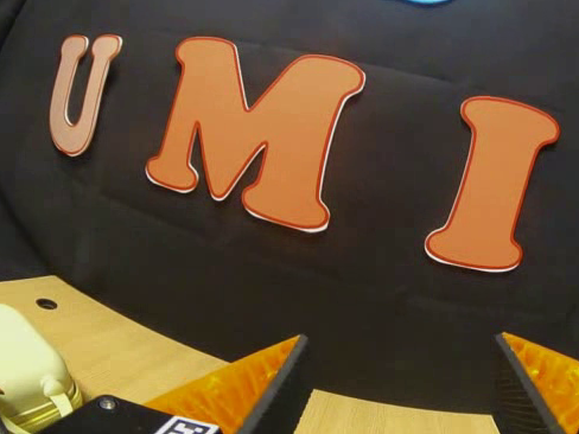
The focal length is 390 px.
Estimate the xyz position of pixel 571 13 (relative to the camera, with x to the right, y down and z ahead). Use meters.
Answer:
(0.460, -0.397, 0.431)

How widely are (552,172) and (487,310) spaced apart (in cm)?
28.4

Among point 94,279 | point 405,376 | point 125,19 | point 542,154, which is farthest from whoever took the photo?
point 94,279

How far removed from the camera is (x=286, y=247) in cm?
64.4

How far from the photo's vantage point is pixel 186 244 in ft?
2.318

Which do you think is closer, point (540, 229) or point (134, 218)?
point (540, 229)

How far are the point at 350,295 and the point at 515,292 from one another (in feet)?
0.911

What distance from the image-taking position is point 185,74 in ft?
2.152

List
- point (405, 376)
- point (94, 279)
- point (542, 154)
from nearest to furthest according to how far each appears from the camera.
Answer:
1. point (542, 154)
2. point (405, 376)
3. point (94, 279)

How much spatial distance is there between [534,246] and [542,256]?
0.027 m

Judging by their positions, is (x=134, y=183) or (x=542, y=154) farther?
(x=134, y=183)

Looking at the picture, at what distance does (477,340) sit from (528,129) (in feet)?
1.378

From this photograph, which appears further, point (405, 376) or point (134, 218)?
point (134, 218)

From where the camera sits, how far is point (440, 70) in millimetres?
524

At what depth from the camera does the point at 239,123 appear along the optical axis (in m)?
0.632

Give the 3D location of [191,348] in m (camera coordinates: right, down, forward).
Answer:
(-0.229, 0.320, 0.775)

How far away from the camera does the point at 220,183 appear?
65.8 centimetres

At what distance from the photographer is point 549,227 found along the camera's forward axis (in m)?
0.509

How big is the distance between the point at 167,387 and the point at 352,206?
1.688 ft

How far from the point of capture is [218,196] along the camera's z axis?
0.663 m

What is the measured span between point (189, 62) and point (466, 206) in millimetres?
575

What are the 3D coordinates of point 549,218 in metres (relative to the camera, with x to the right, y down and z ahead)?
(0.409, 0.014, 0.508)

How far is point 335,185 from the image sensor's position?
601 mm
